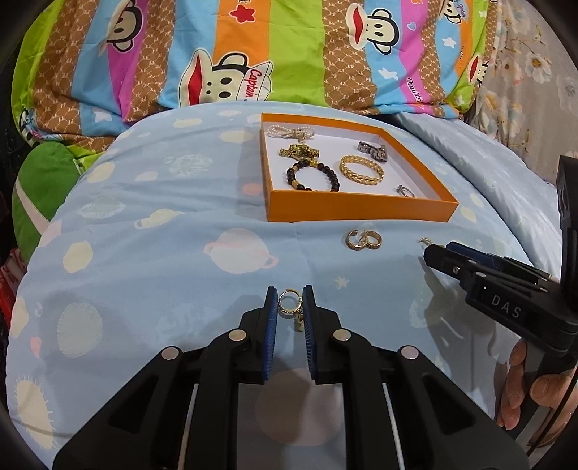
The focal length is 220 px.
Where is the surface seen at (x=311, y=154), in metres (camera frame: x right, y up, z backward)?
(0.027, 0.095, -0.252)

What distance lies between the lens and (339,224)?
0.183 m

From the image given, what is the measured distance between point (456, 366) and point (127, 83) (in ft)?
2.465

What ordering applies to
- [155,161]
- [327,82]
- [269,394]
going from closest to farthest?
1. [269,394]
2. [155,161]
3. [327,82]

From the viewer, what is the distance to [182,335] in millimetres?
109

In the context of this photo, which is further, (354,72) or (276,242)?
(354,72)

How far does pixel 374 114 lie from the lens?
483 mm

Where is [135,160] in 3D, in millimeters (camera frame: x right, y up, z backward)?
(-198, 96, -225)

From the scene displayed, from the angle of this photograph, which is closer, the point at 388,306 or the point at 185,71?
the point at 388,306

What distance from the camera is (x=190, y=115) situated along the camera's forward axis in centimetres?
34.1

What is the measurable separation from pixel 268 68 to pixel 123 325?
0.539 metres

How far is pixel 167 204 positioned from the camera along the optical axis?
0.180 metres

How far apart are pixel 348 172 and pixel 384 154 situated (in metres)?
0.091

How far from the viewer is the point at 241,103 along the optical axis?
399 mm

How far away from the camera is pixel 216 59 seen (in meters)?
0.356

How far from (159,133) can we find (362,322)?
0.364 metres

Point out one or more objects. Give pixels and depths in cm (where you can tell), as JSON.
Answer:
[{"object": "dark bead bracelet", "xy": [313, 177]}, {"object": "charm", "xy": [291, 307], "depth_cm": 13.1}, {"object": "gold bangle", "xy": [361, 169]}, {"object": "orange tray", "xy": [358, 210], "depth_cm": 17.9}, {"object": "striped cartoon-monkey quilt", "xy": [253, 54], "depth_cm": 38.4}]

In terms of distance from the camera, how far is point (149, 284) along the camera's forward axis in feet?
0.414
